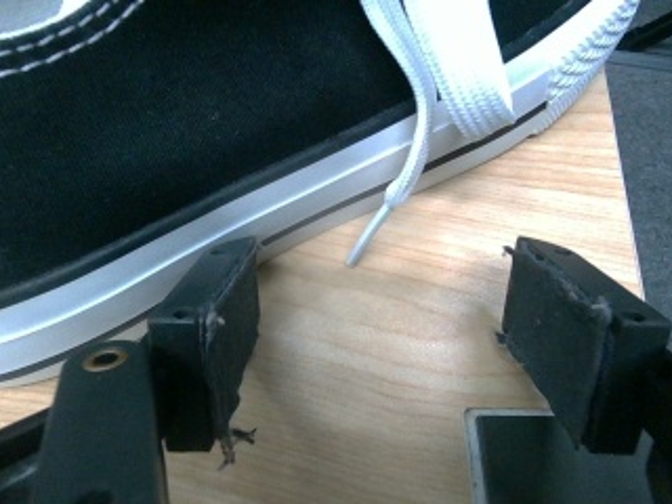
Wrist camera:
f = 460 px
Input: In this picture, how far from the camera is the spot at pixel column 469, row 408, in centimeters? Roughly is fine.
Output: Approximately 11 centimeters.
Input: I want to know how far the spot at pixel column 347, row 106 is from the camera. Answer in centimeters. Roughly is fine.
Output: Close to 10 centimeters.
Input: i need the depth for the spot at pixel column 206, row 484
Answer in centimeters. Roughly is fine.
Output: The spot at pixel column 206, row 484 sits about 10 centimeters away.
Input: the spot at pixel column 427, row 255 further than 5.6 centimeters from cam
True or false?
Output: true
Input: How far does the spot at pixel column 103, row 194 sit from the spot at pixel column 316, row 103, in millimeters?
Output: It comes to 46 millimeters.
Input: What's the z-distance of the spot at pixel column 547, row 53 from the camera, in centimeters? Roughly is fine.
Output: Looks like 12 centimeters.
